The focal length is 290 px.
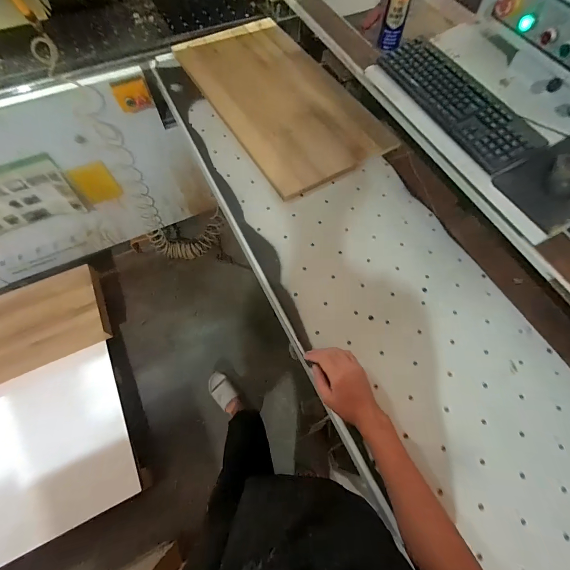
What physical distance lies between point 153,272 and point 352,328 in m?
1.478

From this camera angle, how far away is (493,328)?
0.642 m

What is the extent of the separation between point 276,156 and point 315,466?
1.273 meters

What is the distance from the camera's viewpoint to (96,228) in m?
1.470

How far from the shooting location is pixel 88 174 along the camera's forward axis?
1241 millimetres

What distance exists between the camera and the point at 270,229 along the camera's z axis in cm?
74.1

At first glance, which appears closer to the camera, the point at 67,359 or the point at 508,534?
the point at 508,534

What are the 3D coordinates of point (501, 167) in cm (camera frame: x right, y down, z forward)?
(44.5, -24.1, 60.3)

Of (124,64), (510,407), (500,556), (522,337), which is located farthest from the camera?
(124,64)

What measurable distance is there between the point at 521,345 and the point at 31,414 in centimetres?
192.1

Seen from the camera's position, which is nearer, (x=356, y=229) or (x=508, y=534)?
(x=508, y=534)

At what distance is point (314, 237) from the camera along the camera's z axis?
0.735 metres

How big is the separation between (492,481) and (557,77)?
82.9 cm

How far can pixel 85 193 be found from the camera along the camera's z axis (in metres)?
1.287

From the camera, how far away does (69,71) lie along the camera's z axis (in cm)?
100.9

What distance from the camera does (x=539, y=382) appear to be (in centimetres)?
59.6

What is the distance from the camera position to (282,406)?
1456mm

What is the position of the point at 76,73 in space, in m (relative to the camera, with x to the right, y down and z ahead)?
(-0.710, -0.720, 0.998)

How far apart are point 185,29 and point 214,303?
1247 millimetres

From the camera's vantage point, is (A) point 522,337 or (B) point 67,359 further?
(B) point 67,359

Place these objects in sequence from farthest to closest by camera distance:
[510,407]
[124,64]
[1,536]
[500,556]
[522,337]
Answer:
[1,536] → [124,64] → [522,337] → [510,407] → [500,556]

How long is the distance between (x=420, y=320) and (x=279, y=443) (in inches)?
42.76

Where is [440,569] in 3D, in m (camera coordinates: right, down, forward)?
(0.211, 0.384, 0.396)
